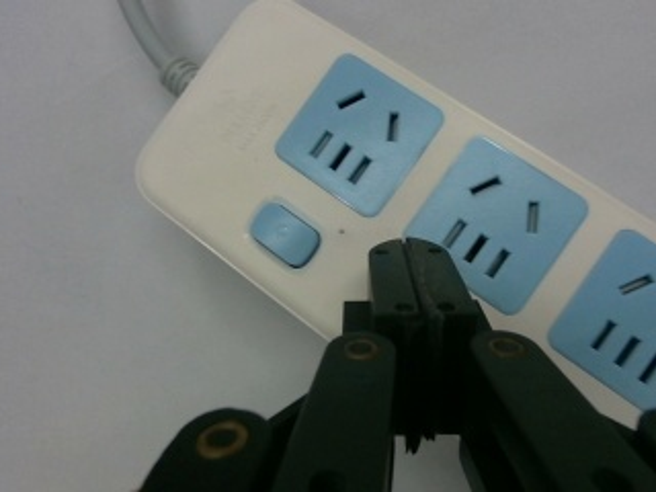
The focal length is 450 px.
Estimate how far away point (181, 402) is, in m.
0.14
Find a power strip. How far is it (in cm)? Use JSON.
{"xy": [466, 220], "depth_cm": 11.1}
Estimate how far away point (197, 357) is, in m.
0.15
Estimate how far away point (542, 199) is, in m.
0.11
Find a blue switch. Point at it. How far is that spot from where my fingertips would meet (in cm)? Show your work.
Where the fingertips would meet: pixel (407, 275), depth: about 11.4 cm
Blue switch: pixel (285, 234), depth: about 11.5 cm
Ahead = object depth - fingertip depth = 11.5 - 11.4 = 0.1 cm
Right of the fingertips: about -3.1 cm
Down from the fingertips: about -1.0 cm
Total distance = sqrt(ahead^2 + right^2 + down^2) = sqrt(0.1^2 + (-3.1)^2 + (-1.0)^2) = 3.3 cm
